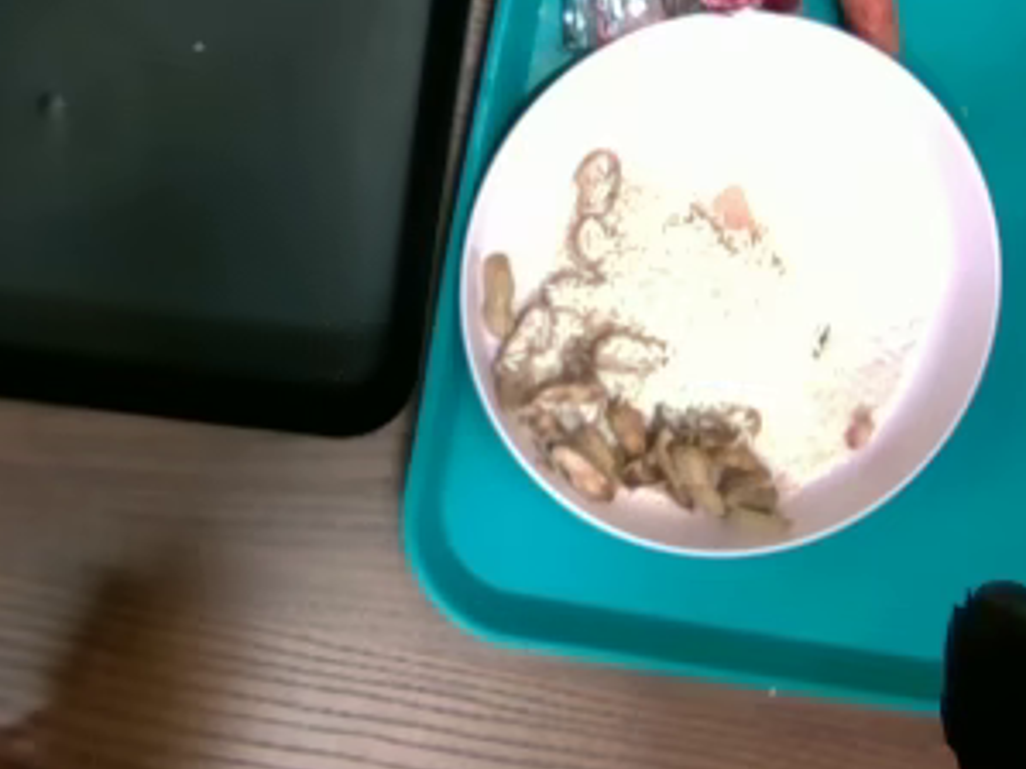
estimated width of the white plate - 7.3 inches
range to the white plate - 15.0 inches
